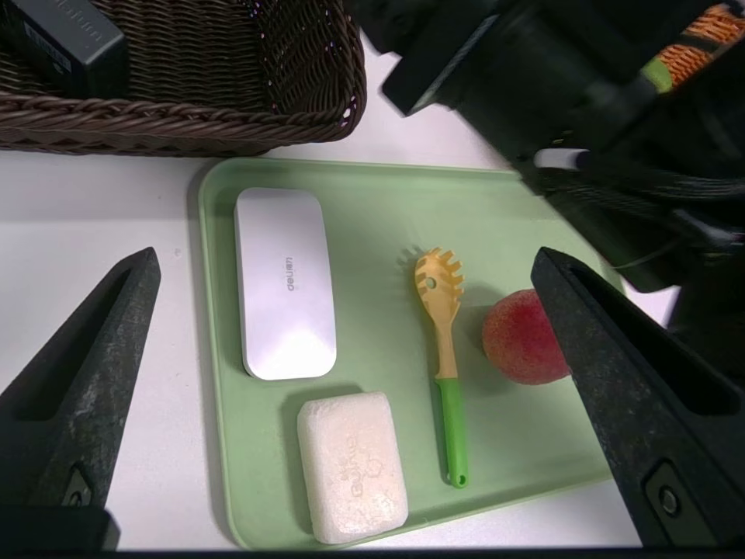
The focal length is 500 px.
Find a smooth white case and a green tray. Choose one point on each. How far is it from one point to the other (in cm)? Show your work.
Smooth white case: at (284, 262), depth ≈ 33.0 cm
Green tray: at (401, 210), depth ≈ 41.5 cm
Difference in the image plane ≈ 10.4 cm
Depth difference = 41.5 - 33.0 = 8.5 cm
Straight-line distance = sqrt(difference in the image plane^2 + depth difference^2) = sqrt(10.4^2 + 8.5^2) = 13.4 cm
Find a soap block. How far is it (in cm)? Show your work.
Position in the image: (353, 470)
Edges: (305, 475), (399, 460)
Size in pixels = sqrt((399 - 305)^2 + (475 - 460)^2) = 95 px
Physical size ≈ 6.2 cm
Distance from the camera = focal length * physical size / size in pixels = 500 * 6.2 / 95 = 32.6 cm
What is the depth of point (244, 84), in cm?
39.5
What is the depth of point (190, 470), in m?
0.308
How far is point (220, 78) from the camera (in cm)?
39.0
